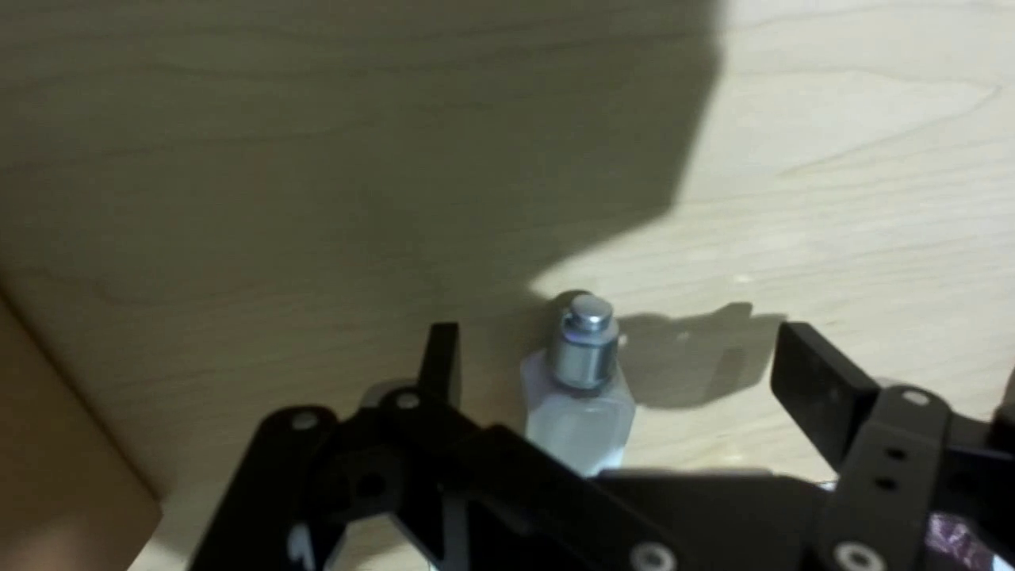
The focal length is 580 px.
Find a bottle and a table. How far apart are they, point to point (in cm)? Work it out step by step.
Bottle: pixel (583, 396), depth: about 15.7 cm
Table: pixel (856, 198), depth: about 15.8 cm
Gap in the image plane: about 9.1 cm
Depth gap = 15.8 - 15.7 = 0.1 cm
Total distance = sqrt(gap in the image plane^2 + depth gap^2) = sqrt(9.1^2 + 0.1^2) = 9.1 cm
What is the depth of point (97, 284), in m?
0.142
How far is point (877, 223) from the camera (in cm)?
16.4
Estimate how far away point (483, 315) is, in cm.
16.3
